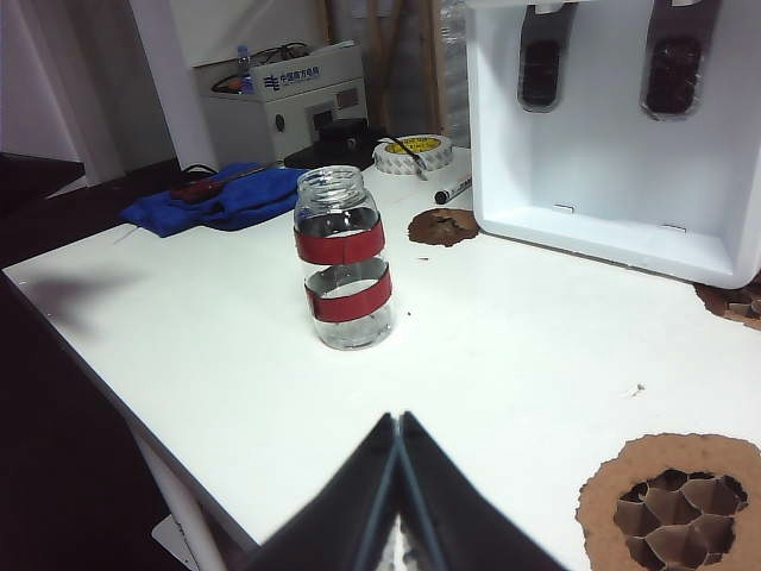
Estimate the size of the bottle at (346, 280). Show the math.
True size ≈ 13.4 cm
Opposite edges: (328, 166), (358, 348)
Apparent size = √((358 − 328)² + (348 − 166)²) = 184 px
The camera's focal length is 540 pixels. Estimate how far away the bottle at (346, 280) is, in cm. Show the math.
Depth = focal length × true size ÷ apparent size = 540 × 13.4 ÷ 184 = 39.3 cm
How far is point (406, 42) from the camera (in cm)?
214.0
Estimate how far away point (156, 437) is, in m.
0.351
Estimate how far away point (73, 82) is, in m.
3.322
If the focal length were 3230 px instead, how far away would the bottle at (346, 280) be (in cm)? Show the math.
Depth = focal length × true size ÷ apparent size = 3230 × 13.4 ÷ 184 = 235.2 cm
